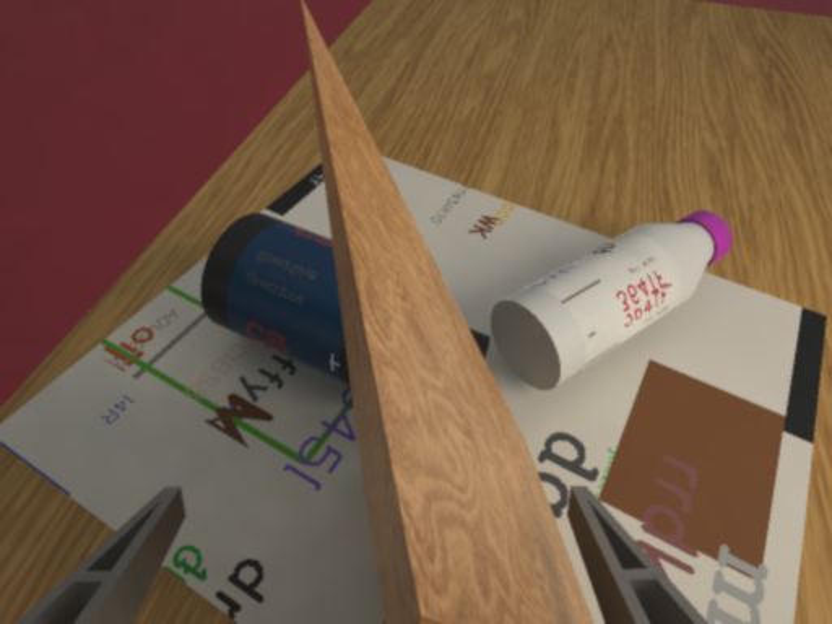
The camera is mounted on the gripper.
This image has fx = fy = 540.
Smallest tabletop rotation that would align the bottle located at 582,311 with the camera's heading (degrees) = 54
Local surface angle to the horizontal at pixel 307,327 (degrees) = 58
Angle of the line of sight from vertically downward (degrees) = 41
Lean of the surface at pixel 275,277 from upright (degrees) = 60
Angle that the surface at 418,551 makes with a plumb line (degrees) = 22
